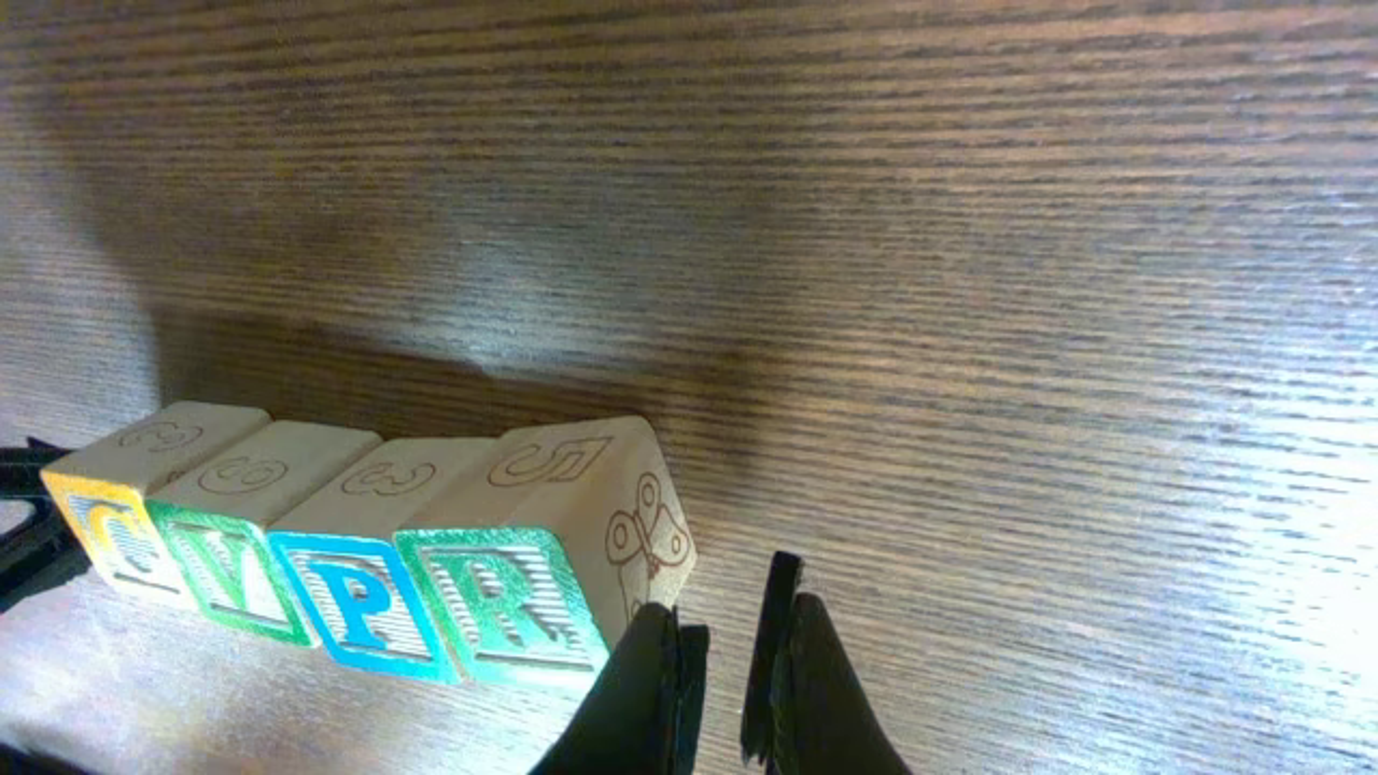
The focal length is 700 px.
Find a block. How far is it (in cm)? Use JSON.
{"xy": [102, 481], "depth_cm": 12.7}
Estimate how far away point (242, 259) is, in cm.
13.1
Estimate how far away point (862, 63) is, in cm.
8.0
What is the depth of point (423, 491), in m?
0.114
